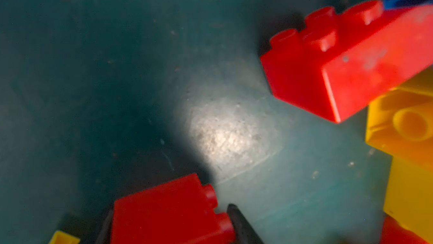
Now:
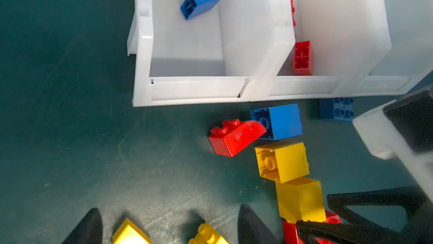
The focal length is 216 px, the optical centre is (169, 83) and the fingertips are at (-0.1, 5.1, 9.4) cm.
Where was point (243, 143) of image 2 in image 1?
[383, 84]
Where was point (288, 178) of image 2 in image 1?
out of view
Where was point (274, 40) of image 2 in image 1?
out of view
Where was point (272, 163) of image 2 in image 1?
[425, 124]
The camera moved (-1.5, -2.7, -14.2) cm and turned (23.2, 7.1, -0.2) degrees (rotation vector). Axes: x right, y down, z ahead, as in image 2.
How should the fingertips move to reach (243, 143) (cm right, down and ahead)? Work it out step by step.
In image 1: (383, 84)
Lens distortion: small
Without the rotation = (383, 84) rotated by (-23.2, -7.1, 0.2) degrees = (350, 172)
Disparity in x = 350 − 243 = 107 px
Pixels from centre = 350 − 169 = 181 px
Depth = (focal length × move right − pixels from centre × move ahead) / disparity = (216 × (-1.5) − 181 × (-14.2)) / 107 = (-324 − (-2570.2)) / 107 = 2246.2 / 107 = 21.0 cm
Right of the camera ≈ 7.2 cm
Down from the camera ≈ 5.5 cm
Offset = (right, down, depth) − fingertips = (7.2, 5.5, 21.0) − (-0.1, 5.1, 9.4) = (7.3, 0.4, 11.6) cm
Would the fingertips close on that exact spot? no
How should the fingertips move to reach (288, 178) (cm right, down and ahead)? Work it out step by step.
In image 1: out of view, so can't triangulate
Depth ≈ 21.9 cm
Right of the camera ≈ 12.1 cm
Down from the camera ≈ 9.0 cm
Offset = (right, down, depth) − fingertips = (12.1, 9.0, 21.9) − (-0.1, 5.1, 9.4) = (12.2, 3.9, 12.5) cm
Would the fingertips close on that exact spot? no
